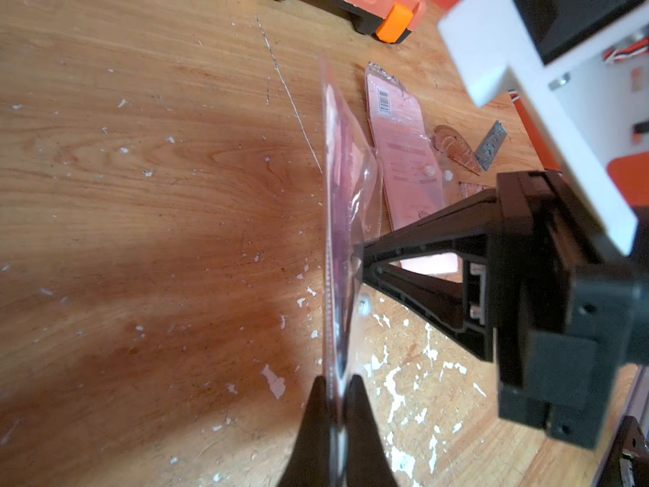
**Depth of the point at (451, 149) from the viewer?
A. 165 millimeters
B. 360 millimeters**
B

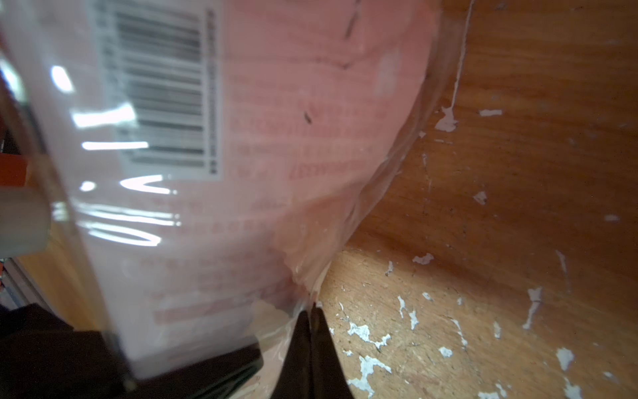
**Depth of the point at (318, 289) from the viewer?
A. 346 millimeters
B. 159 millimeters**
B

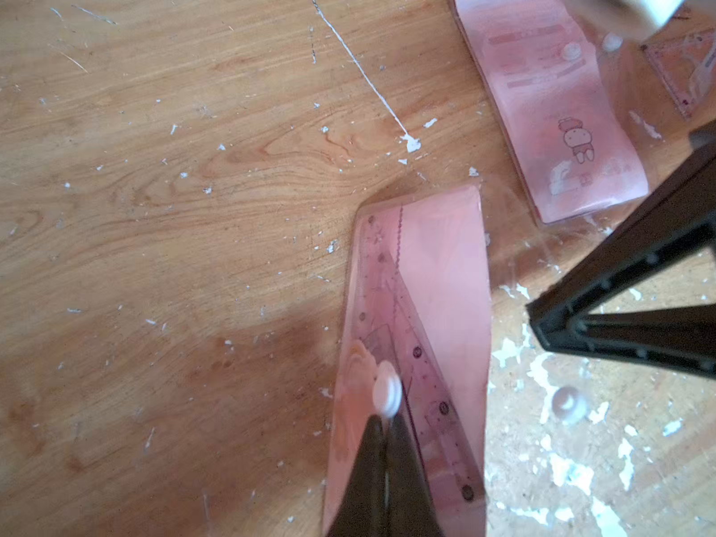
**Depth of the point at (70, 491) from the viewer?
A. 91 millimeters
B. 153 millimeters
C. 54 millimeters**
B

